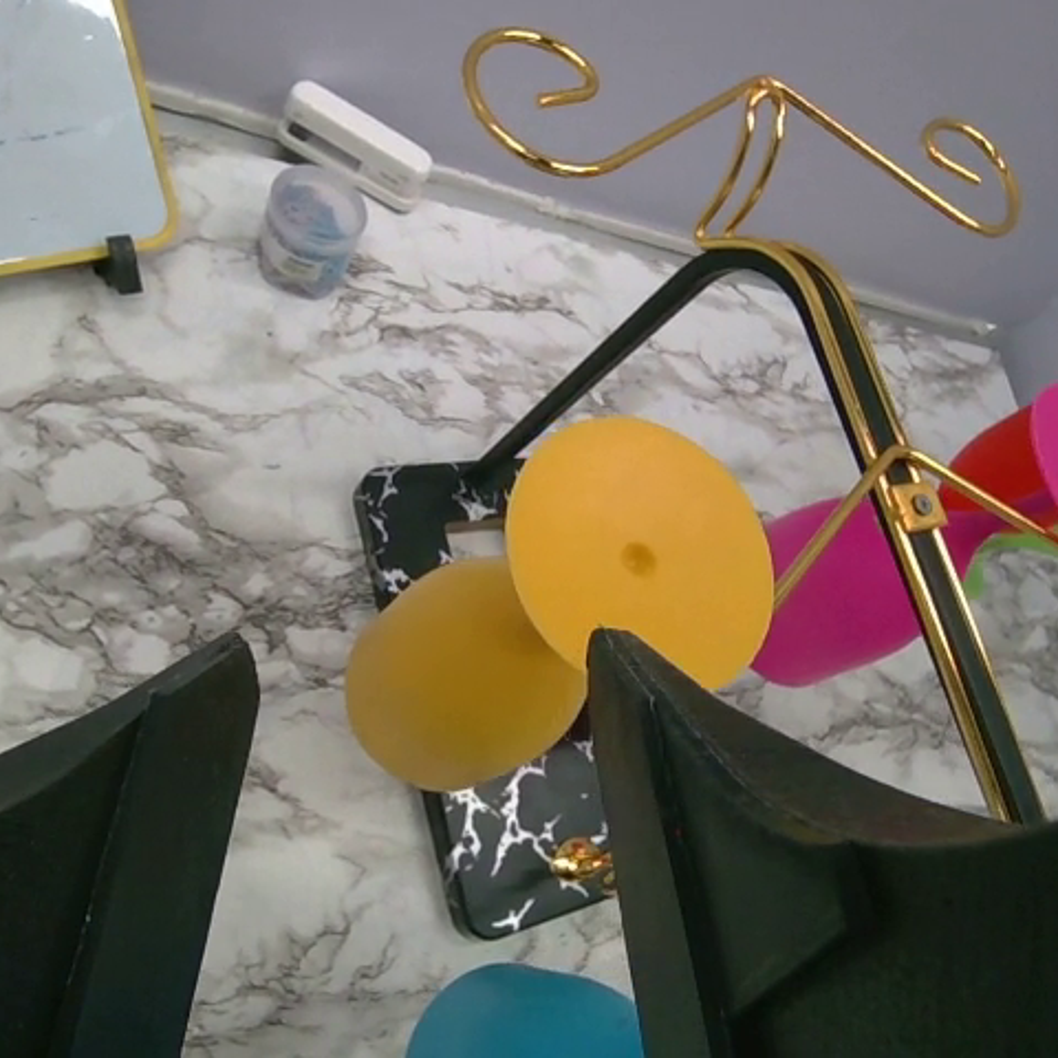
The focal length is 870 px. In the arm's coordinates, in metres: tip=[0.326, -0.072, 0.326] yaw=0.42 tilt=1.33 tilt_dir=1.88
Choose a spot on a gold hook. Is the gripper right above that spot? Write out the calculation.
Gold hook: pixel (759, 89)
Where the gripper would land: (173, 835)
Error right in the image ≈ 0.132 m
Error up in the image ≈ 0.228 m
Image right, in the arm's axes = (cos(yaw), sin(yaw)) = (cos(0.42), sin(0.42)) = (0.913, 0.408)
Image up, in the arm's axes = (-sin(yaw), cos(yaw)) = (-0.408, 0.913)
Move = error right × image right + error up × image up = 0.132 × (0.913, 0.408) + 0.228 × (-0.408, 0.913) = (0.027, 0.262) m
Goal = tip + move = (0.326, -0.072) + (0.027, 0.262) = (0.353, 0.190) m
Distance to move = √(0.027² + 0.262²) = 0.263 m
Lined up (within 0.02 m)? 0.263 ≥ 0.02, so no
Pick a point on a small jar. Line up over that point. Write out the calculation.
Small jar: pixel (314, 221)
Where the gripper would land: (173, 835)
Error right in the image ≈ 0.030 m
Error up in the image ≈ 0.344 m
Image right, in the arm's axes = (cos(yaw), sin(yaw)) = (cos(0.42), sin(0.42)) = (0.913, 0.408)
Image up, in the arm's axes = (-sin(yaw), cos(yaw)) = (-0.408, 0.913)
Move = error right × image right + error up × image up = 0.030 × (0.913, 0.408) + 0.344 × (-0.408, 0.913) = (-0.113, 0.326) m
Goal = tip + move = (0.326, -0.072) + (-0.113, 0.326) = (0.213, 0.254) m
Distance to move = √((-0.113)² + 0.326²) = 0.345 m
Lined up before moving (within 0.02 m)? 0.345 ≥ 0.02, so no
